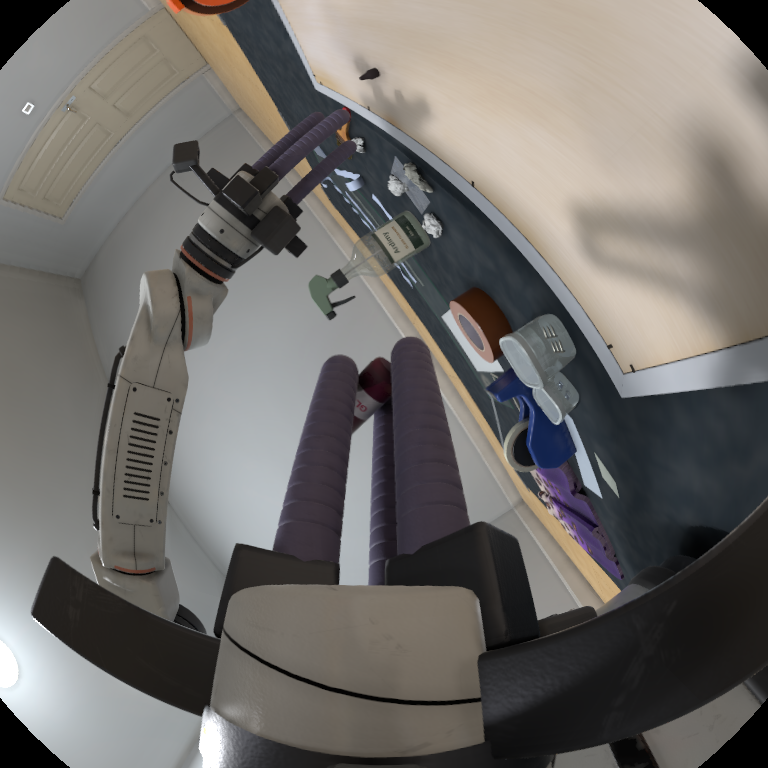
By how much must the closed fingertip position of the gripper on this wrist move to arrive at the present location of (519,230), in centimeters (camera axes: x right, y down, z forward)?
(12.3, -13.1, 8.3)

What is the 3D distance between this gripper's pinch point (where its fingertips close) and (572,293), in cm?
19.0

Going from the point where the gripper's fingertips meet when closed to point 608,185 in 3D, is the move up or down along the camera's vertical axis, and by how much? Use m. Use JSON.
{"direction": "up", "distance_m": 0.104}

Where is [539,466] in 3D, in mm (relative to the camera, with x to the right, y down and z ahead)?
(268, 142, 454)

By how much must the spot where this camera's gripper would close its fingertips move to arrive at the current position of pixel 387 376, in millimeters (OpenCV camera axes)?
(3, 3, -15)

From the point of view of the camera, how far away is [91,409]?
5.905ft

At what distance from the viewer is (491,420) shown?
1261mm

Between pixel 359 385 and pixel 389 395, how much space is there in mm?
14

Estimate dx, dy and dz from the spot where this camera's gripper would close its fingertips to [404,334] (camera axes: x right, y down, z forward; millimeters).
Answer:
(133, -311, 1750)

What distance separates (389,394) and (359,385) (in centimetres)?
1.4

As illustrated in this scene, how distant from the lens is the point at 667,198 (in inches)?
2.98

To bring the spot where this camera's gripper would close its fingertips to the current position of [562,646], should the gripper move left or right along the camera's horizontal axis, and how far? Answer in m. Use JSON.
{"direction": "right", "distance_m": 0.022}

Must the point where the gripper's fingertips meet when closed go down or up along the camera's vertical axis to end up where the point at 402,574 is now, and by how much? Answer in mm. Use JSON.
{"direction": "down", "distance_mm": 43}

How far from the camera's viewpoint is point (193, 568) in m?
1.937

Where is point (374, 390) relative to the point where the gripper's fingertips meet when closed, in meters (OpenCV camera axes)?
(-0.002, 0.009, -0.013)

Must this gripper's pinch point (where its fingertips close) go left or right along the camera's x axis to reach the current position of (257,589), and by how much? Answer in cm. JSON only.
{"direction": "left", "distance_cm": 1.9}

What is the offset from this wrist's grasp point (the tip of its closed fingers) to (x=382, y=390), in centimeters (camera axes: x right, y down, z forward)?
(0.1, 0.9, -1.3)

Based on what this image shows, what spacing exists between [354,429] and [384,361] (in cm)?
3.5

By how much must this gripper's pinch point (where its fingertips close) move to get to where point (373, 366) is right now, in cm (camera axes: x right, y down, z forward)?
(-0.3, -0.2, -1.2)

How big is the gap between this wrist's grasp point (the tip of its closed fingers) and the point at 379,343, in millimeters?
1798
